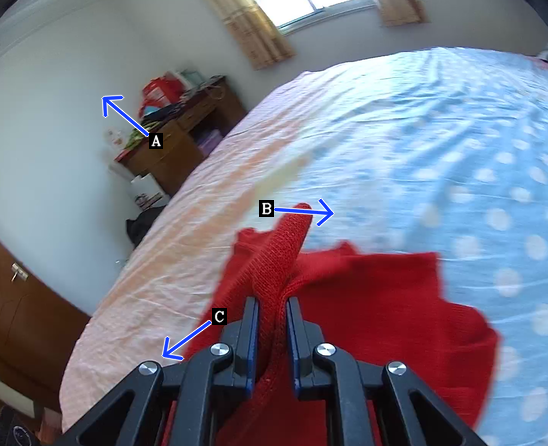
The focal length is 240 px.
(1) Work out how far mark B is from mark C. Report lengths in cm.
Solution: About 28.7 cm
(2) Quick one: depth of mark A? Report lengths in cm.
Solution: About 148.3 cm
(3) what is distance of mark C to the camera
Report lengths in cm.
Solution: About 25.2 cm
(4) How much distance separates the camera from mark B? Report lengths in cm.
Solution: About 28.6 cm
